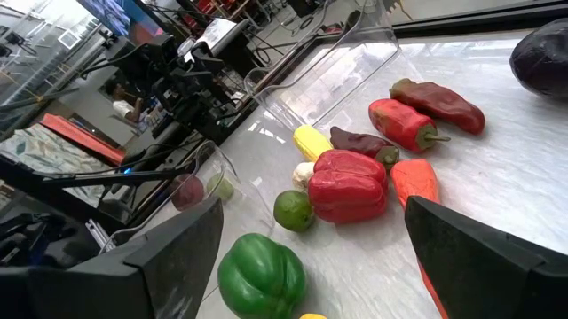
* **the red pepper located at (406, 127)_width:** 3.8 centimetres.
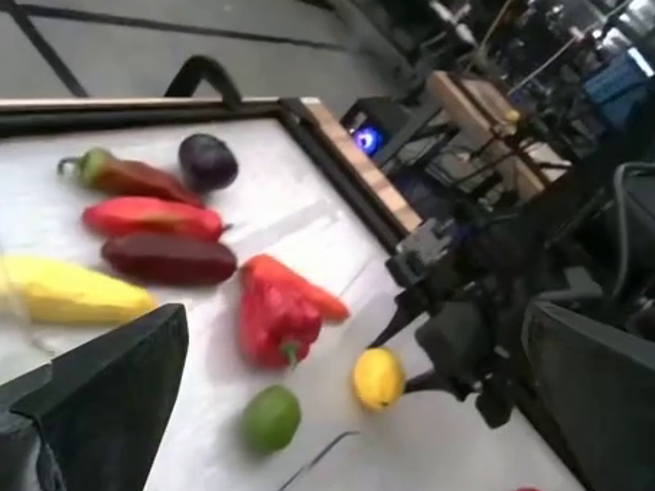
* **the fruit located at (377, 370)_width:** 5.3 centimetres.
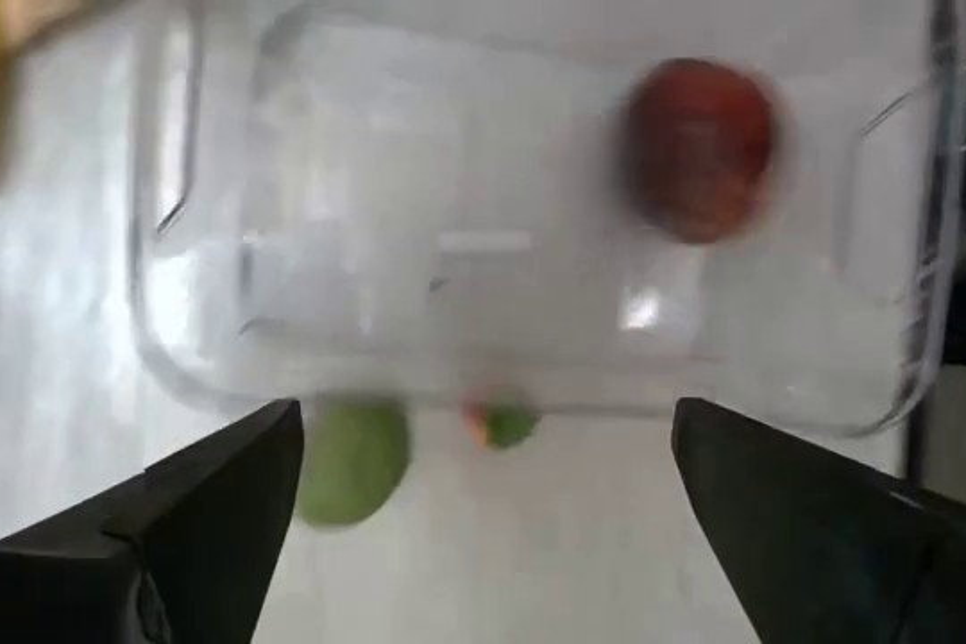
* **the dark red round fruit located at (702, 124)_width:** 6.3 centimetres.
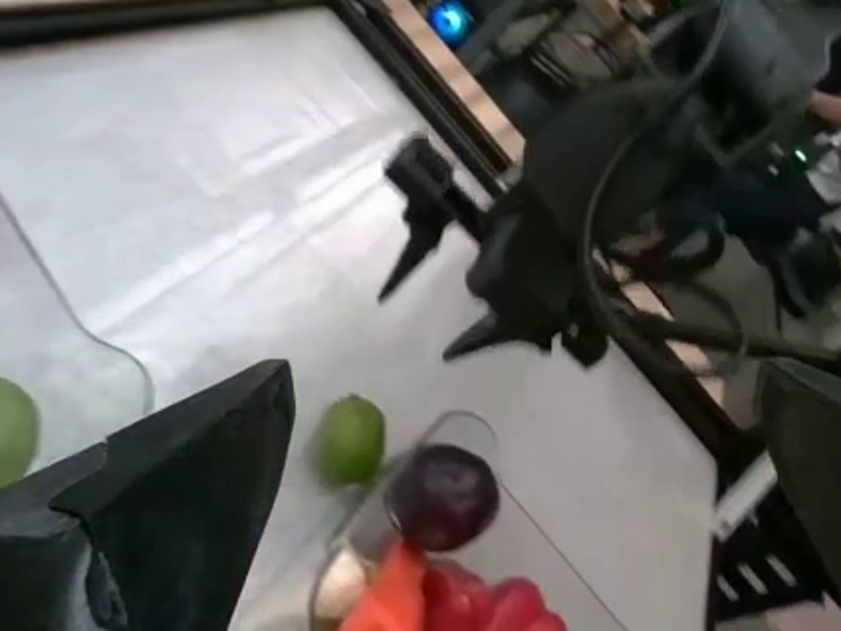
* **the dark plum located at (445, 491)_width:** 6.2 centimetres.
